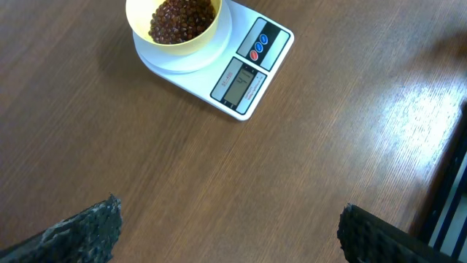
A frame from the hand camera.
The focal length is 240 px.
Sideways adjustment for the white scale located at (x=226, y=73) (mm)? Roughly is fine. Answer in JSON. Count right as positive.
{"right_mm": -10}
